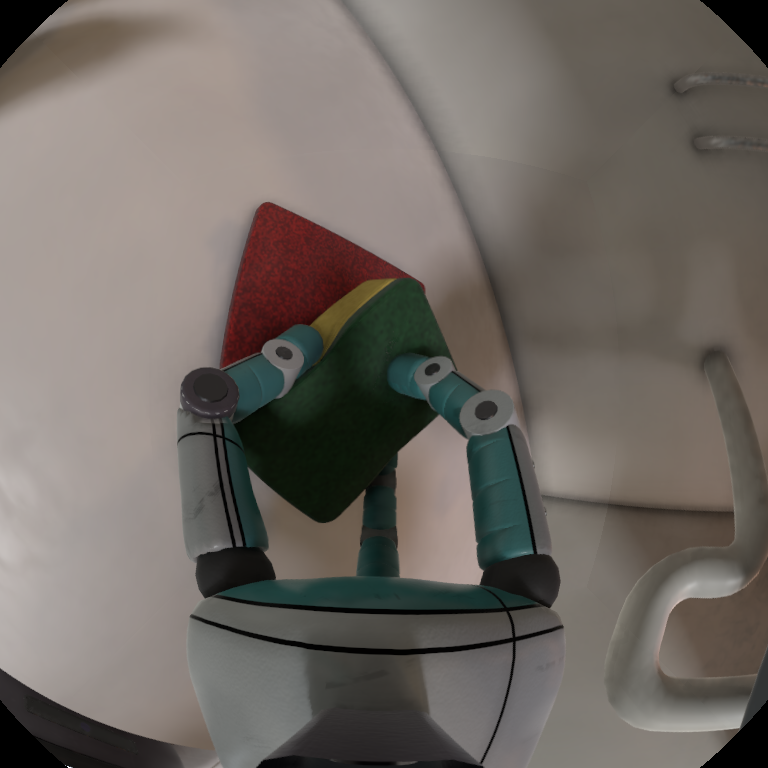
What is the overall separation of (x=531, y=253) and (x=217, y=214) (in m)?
0.33

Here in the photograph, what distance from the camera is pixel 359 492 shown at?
0.12m

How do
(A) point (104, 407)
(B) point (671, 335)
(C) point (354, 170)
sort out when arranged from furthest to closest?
(B) point (671, 335) > (C) point (354, 170) > (A) point (104, 407)

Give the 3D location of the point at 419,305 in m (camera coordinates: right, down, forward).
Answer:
(0.014, -0.032, 0.118)

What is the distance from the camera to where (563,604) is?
1.175 ft

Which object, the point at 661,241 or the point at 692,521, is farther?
the point at 692,521

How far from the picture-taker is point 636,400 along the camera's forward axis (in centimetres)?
32.2

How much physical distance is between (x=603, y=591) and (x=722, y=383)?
0.40 meters

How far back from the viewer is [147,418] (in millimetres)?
106

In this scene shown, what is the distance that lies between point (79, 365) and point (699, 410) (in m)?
0.60

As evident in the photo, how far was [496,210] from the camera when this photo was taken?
296 mm

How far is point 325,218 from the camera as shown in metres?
0.17

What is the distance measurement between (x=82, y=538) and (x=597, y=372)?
1.699 feet

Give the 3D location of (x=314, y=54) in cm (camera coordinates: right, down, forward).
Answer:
(-6.3, -29.9, 14.7)

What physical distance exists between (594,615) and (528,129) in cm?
70.0

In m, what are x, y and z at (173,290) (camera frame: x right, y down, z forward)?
(-0.099, -0.044, 0.113)

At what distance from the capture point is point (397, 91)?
0.23 metres

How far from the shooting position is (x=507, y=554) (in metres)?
0.04

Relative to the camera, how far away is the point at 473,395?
79 millimetres

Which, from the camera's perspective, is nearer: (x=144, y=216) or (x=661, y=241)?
(x=144, y=216)

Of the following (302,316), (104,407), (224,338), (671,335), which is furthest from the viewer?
(671,335)

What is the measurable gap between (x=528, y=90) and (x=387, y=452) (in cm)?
36.6

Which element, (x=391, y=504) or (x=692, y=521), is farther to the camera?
(x=692, y=521)
